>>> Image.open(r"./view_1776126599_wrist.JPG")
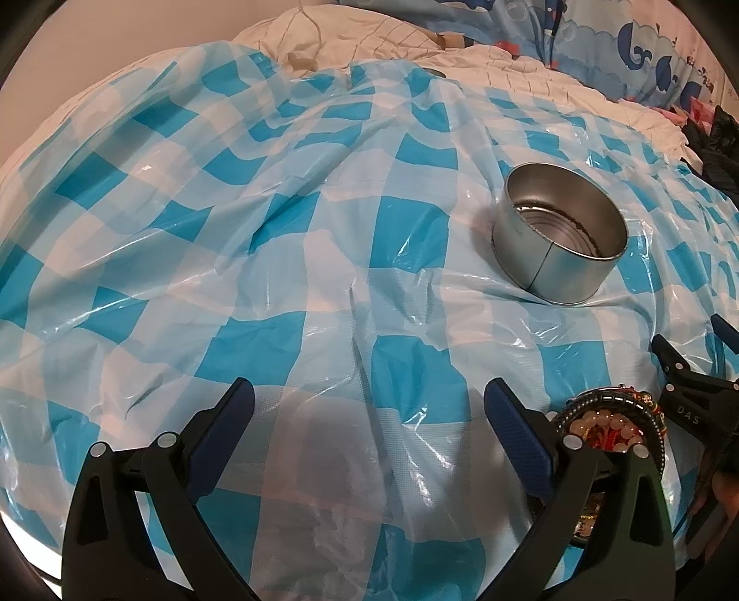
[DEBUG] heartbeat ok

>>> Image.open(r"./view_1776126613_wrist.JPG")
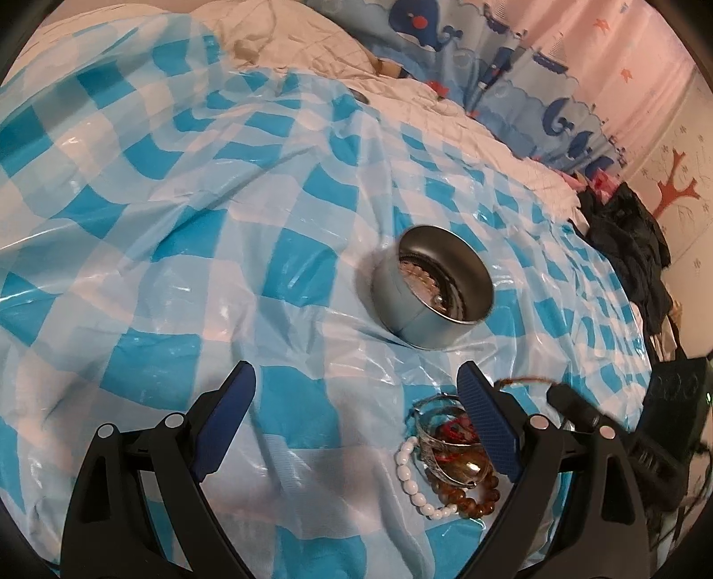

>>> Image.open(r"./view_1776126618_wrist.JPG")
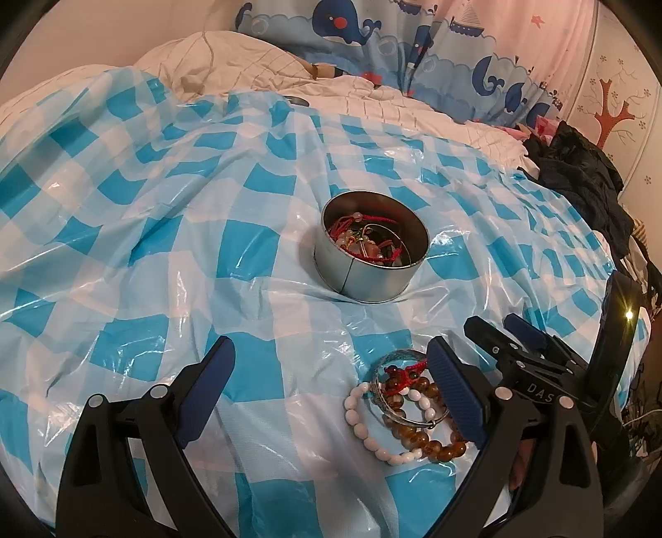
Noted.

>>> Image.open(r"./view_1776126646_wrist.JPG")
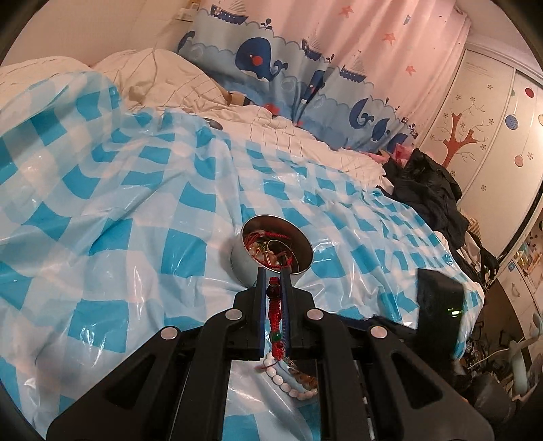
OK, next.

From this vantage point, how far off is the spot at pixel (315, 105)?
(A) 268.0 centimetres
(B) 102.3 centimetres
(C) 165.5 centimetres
(B)
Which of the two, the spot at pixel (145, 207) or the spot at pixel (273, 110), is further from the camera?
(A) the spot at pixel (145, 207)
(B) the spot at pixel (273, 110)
(B)
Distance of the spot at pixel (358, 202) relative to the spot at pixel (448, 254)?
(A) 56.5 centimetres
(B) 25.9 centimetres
(A)
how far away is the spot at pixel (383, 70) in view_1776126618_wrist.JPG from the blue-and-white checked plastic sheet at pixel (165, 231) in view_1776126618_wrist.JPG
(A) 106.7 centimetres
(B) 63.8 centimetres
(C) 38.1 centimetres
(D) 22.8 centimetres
(A)
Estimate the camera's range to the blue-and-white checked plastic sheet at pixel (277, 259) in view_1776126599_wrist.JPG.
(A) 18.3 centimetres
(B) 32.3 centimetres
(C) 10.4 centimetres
(A)
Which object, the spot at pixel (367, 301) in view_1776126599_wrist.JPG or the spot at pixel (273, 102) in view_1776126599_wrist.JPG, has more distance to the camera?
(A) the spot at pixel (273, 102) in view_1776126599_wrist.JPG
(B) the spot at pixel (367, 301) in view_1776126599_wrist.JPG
(A)
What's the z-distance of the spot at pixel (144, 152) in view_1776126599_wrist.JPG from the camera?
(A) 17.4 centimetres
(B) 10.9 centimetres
(A)
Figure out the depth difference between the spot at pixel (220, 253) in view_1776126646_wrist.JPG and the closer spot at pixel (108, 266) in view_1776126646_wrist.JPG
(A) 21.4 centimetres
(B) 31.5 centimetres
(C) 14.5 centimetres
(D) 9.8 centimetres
(D)
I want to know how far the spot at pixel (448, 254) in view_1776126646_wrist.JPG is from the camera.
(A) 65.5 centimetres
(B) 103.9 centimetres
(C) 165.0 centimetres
(A)
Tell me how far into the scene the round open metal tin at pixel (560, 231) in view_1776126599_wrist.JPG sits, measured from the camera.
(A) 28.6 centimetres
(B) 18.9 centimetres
(B)
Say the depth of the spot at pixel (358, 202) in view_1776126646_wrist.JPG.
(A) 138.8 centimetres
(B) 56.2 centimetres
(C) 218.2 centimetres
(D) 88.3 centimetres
(B)
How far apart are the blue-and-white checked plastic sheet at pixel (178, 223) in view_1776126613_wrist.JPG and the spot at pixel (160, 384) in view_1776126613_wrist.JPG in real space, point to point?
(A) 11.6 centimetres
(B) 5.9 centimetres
(A)
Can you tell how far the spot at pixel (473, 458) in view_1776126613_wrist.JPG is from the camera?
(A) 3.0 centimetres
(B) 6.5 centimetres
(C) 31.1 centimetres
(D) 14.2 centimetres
(D)
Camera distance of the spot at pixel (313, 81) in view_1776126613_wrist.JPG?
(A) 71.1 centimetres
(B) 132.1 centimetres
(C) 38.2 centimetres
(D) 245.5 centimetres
(C)
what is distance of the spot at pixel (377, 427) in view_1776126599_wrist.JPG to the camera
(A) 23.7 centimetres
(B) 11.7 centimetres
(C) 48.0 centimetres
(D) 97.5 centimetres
(B)
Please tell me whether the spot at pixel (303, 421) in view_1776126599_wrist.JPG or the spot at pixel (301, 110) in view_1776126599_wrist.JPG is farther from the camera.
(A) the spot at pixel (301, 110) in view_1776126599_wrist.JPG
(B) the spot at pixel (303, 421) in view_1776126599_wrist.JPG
(A)
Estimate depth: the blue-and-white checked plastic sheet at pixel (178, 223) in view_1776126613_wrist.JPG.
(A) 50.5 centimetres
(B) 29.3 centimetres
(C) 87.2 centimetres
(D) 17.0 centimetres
(D)
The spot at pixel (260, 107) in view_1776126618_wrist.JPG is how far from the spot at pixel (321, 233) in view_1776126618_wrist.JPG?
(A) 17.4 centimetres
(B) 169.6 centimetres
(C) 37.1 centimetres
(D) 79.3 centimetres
(C)
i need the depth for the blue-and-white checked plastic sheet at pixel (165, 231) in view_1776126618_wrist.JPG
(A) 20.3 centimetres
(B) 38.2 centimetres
(A)
